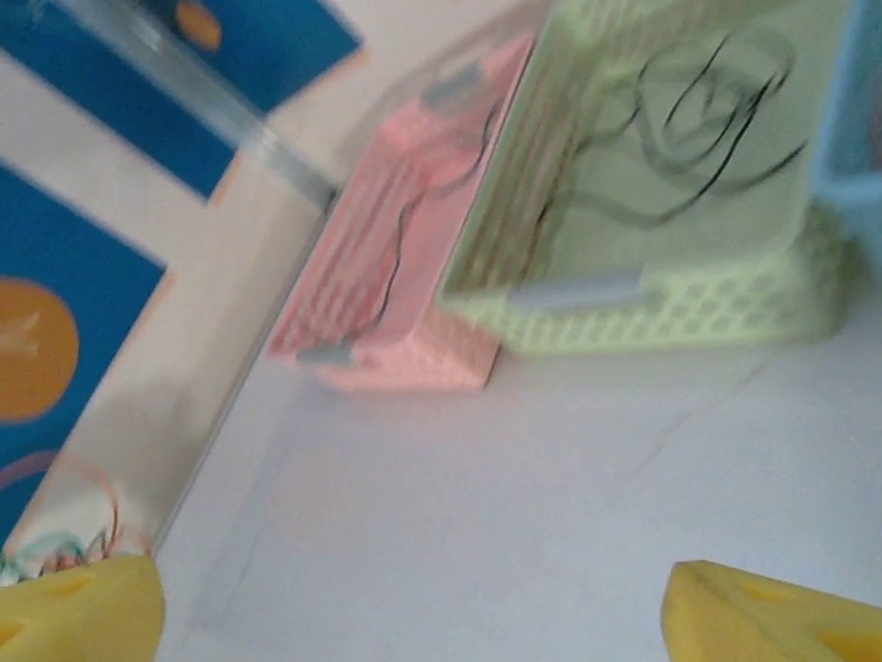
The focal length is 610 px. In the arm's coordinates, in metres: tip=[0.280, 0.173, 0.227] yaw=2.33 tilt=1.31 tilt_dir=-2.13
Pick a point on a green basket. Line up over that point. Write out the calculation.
Green basket: pixel (748, 270)
Where the gripper would land: below the picture
Gap right in the picture ~ 0.060 m
Gap up in the picture ~ 0.161 m
Picture right, in the arm's axes = (cos(yaw), sin(yaw)) = (cos(2.33), sin(2.33)) = (-0.688, 0.725)
Picture up, in the arm's axes = (-sin(yaw), cos(yaw)) = (-0.725, -0.688)
Move = gap right * picture right + gap up * picture up = 0.060 * (-0.688, 0.725) + 0.161 * (-0.725, -0.688) = (-0.158, -0.067) m
Target = tip + move = (0.280, 0.173) + (-0.158, -0.067) = (0.122, 0.106) m
Distance to move = sqrt((-0.158)**2 + (-0.067)**2) = 0.172 m
Lined up already (within 0.02 m)? 0.172 >= 0.02, so no
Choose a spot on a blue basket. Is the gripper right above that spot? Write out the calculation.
Blue basket: pixel (871, 70)
Where the gripper would land: below the picture
Gap right in the picture ~ 0.139 m
Gap up in the picture ~ 0.240 m
Picture right, in the arm's axes = (cos(yaw), sin(yaw)) = (cos(2.33), sin(2.33)) = (-0.688, 0.725)
Picture up, in the arm's axes = (-sin(yaw), cos(yaw)) = (-0.725, -0.688)
Move = gap right * picture right + gap up * picture up = 0.139 * (-0.688, 0.725) + 0.240 * (-0.725, -0.688) = (-0.270, -0.064) m
Target = tip + move = (0.280, 0.173) + (-0.270, -0.064) = (0.010, 0.109) m
Distance to move = sqrt((-0.270)**2 + (-0.064)**2) = 0.277 m
Lined up (within 0.02 m)? 0.277 >= 0.02, so no
